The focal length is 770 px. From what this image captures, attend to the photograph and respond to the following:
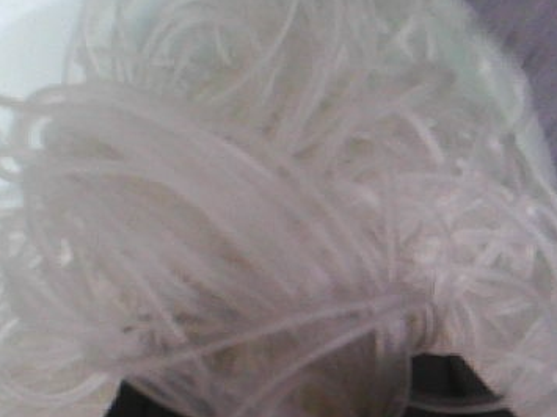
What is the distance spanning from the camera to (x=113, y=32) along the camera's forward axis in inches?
7.42

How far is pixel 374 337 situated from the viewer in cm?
10.7

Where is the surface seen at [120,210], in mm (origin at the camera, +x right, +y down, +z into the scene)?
(-26, 0, 128)

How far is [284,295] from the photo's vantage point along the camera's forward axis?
0.377 feet

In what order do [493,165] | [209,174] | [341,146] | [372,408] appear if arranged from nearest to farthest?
[372,408], [209,174], [341,146], [493,165]

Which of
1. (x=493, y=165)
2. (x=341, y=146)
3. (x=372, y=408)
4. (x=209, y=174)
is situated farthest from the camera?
(x=493, y=165)

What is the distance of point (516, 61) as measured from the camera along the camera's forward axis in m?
0.202

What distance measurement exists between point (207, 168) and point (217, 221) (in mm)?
10

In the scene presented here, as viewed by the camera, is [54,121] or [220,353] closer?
[220,353]

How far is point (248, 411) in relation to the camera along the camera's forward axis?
3.88 inches

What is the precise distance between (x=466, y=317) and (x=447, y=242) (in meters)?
0.015

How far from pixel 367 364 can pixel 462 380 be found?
0.042ft

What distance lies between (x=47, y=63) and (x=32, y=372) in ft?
0.270

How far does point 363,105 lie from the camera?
6.22 inches

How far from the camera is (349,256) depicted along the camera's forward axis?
0.124m

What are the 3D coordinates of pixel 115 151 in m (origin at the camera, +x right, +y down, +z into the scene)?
(-0.029, -0.010, 0.139)

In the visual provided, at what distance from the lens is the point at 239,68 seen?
6.33 inches

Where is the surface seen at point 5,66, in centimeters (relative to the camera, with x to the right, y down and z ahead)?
(-6.9, -3.6, 20.0)

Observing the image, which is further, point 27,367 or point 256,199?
point 27,367

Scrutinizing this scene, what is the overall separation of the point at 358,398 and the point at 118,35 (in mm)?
118

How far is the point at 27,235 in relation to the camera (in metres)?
0.151

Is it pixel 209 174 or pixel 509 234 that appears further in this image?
pixel 509 234

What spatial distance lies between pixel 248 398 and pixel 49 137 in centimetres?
7.8
